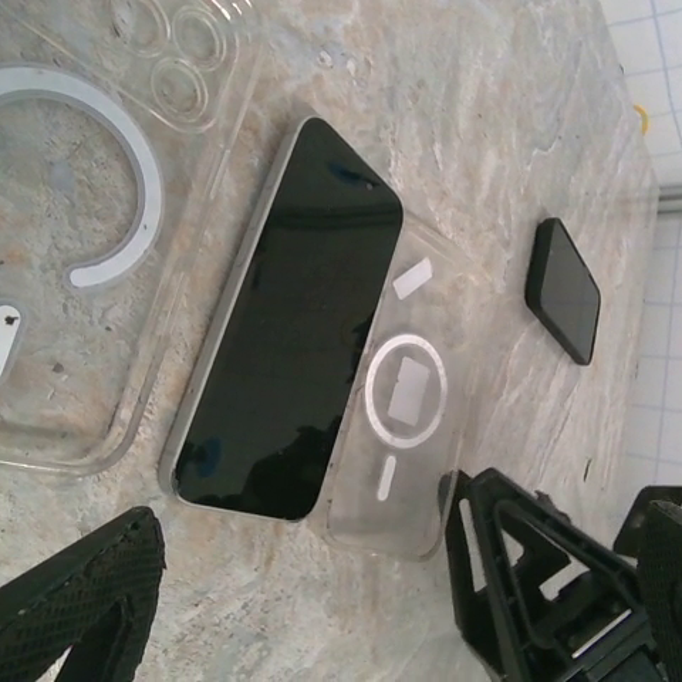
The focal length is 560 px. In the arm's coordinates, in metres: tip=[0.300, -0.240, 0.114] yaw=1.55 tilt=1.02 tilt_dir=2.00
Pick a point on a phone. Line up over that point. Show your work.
Phone: at (250, 441)
Spot straight below the gripper: (88, 442)
Error right in the picture ≈ 0.051 m
Error up in the picture ≈ -0.011 m
Picture right, in the arm's axes = (cos(yaw), sin(yaw)) = (cos(1.55), sin(1.55)) = (0.021, 1.000)
Picture up, in the arm's axes = (-sin(yaw), cos(yaw)) = (-1.000, 0.021)
Move = error right · picture right + error up · picture up = 0.051 · (0.021, 1.000) + (-0.011) · (-1.000, 0.021) = (0.012, 0.051) m
New position = tip + move = (0.300, -0.240) + (0.012, 0.051) = (0.312, -0.189) m
Distance to move = √(0.012² + 0.051²) = 0.052 m
Lined up before the move (within 0.02 m)? 0.052 ≥ 0.02, so no
